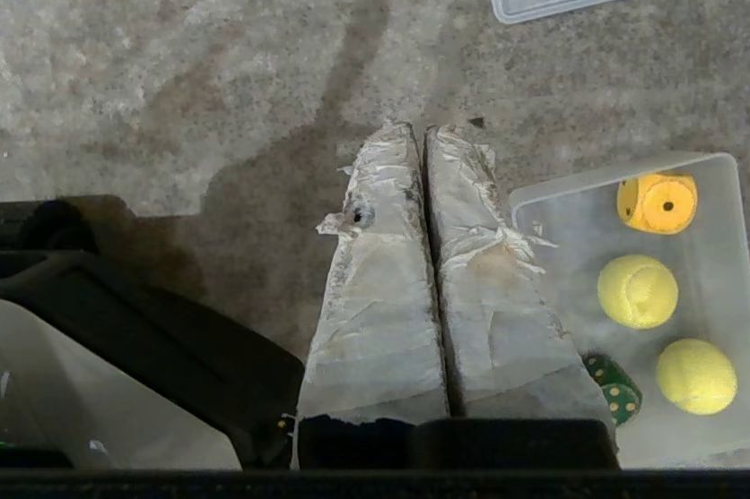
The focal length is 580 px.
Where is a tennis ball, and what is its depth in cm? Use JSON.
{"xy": [636, 278], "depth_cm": 49.2}
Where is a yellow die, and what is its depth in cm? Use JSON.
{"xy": [656, 195], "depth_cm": 47.7}
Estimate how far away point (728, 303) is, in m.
0.500
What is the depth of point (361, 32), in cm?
51.9
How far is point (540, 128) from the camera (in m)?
0.525
